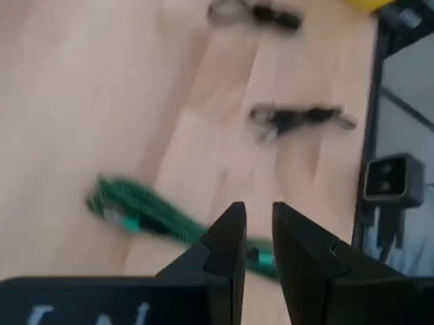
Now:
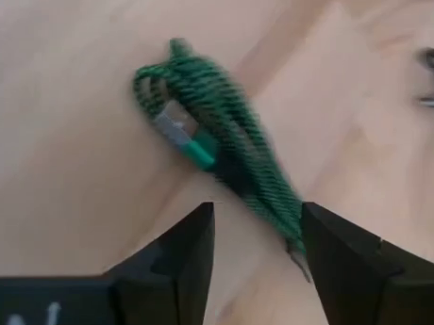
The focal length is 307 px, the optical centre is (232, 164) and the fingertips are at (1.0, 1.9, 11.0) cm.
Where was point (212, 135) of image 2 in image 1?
[134, 211]
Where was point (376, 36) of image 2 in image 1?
[217, 116]
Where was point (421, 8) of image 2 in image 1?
[240, 86]
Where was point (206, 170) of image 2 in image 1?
[139, 232]
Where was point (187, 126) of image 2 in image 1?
[120, 212]
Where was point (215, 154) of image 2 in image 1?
[141, 223]
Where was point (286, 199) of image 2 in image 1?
[191, 230]
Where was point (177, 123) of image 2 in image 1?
[116, 213]
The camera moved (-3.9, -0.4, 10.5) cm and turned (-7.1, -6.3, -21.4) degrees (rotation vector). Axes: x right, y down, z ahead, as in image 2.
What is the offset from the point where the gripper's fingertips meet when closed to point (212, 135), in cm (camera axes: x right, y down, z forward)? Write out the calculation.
Same point in image 1: (134, 211)
Lens distortion: small
Corrected for the turn = (134, 211) rotated by (7.1, 6.3, 21.4) degrees = (167, 141)
Parallax in x = 167 − 212 = -45 px
Pixels from centre = 167 − 232 = -65 px
Depth = (focal length × move right − pixels from centre × move ahead) ÷ parallax = (307 × (-3.9) − (-65) × 10.5) ÷ (-45) = (-1197.3 − (-682.5)) ÷ (-45) = -514.8 ÷ (-45) = 11.4 cm
Right of the camera = (x − centre x) × depth ÷ focal length = (212 − 232) × 11.4 ÷ 307 = -0.7 cm
Down from the camera = (y − centre y) × depth ÷ focal length = (135 − 164) × 11.4 ÷ 307 = -1.1 cm
Offset = (right, down, depth) − fingertips = (-0.7, -1.1, 11.4) − (1.0, 1.9, 11.0) = (-1.7, -3.0, 0.4) cm
Would the fingertips close on that exact spot? no
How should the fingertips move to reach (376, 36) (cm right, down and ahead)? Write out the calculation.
Same point in image 1: (217, 116)
Lens distortion: small
Corrected for the turn = (217, 116) rotated by (7.1, 6.3, 21.4) degrees = (276, 81)
Parallax in x = 276 − 376 = -100 px
Pixels from centre = 276 − 232 = 44 px
Depth = (focal length × move right − pixels from centre × move ahead) ÷ parallax = (307 × (-3.9) − 44 × 10.5) ÷ (-100) = (-1197.3 − 462) ÷ (-100) = -1659.3 ÷ (-100) = 16.6 cm
Right of the camera = (x − centre x) × depth ÷ focal length = (376 − 232) × 16.6 ÷ 307 = 7.8 cm
Down from the camera = (y − centre y) × depth ÷ focal length = (36 − 164) × 16.6 ÷ 307 = -6.9 cm
Offset = (right, down, depth) − fingertips = (7.8, -6.9, 16.6) − (1.0, 1.9, 11.0) = (6.8, -8.8, 5.6) cm
Would the fingertips close on that exact spot? no
